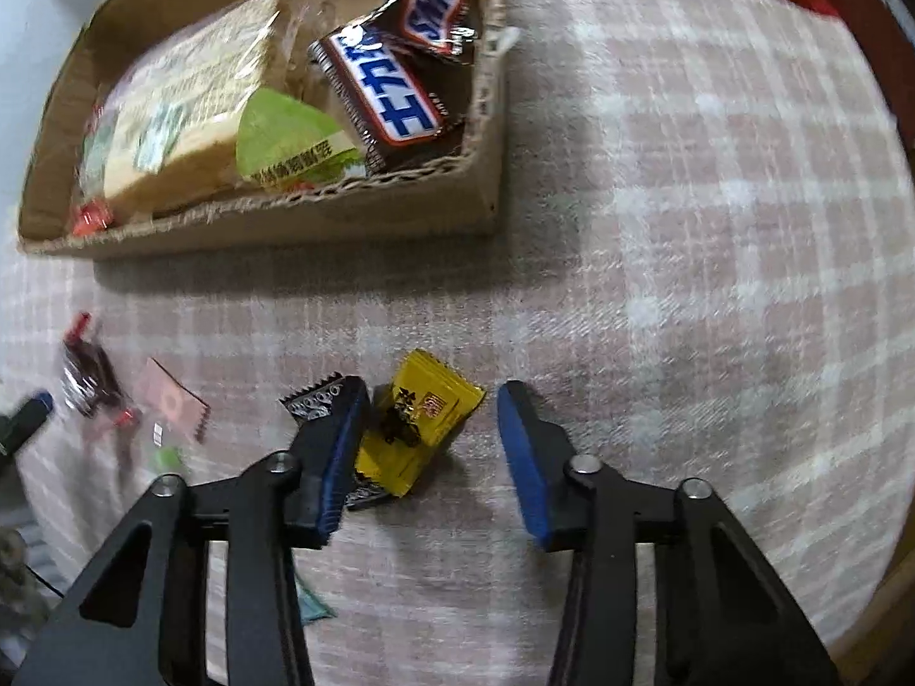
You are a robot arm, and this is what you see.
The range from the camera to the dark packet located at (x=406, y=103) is 112 mm.
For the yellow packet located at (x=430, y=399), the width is 23 mm.
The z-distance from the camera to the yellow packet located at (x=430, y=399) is 123 mm.
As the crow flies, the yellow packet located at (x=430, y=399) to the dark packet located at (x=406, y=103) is 95 mm.
